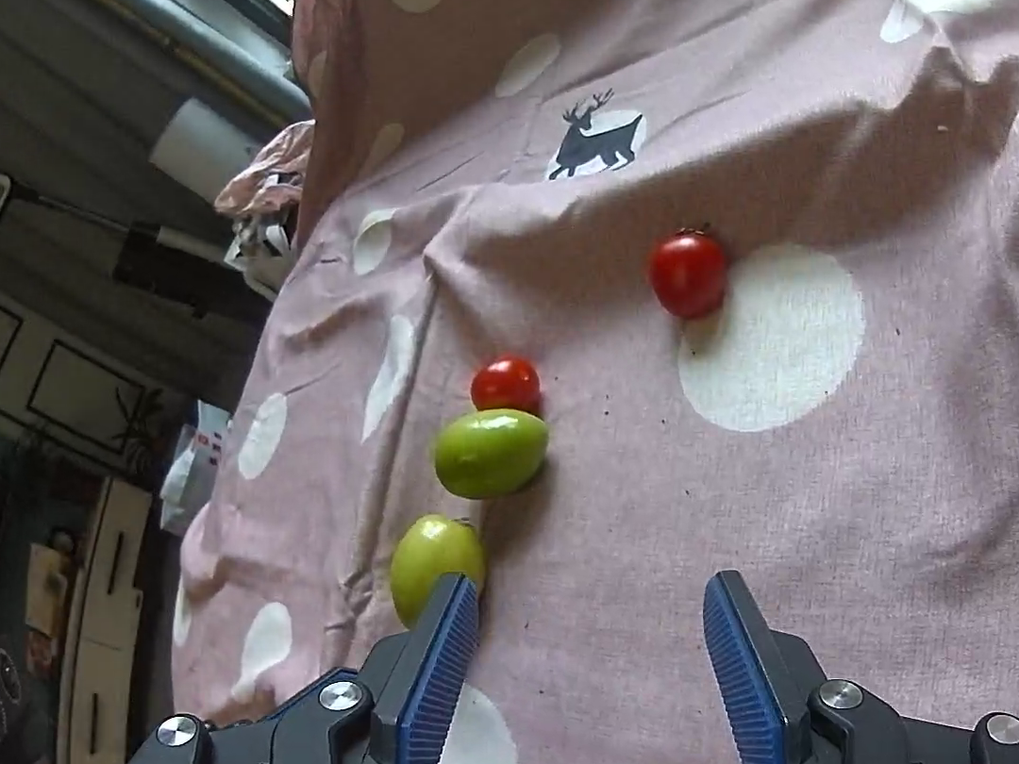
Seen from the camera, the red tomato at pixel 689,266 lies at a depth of 0.192m.
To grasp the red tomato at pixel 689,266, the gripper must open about 0.027m.
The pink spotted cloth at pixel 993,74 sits 0.127m from the camera.
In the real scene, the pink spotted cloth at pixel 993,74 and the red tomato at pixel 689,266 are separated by 0.129m, point to point.
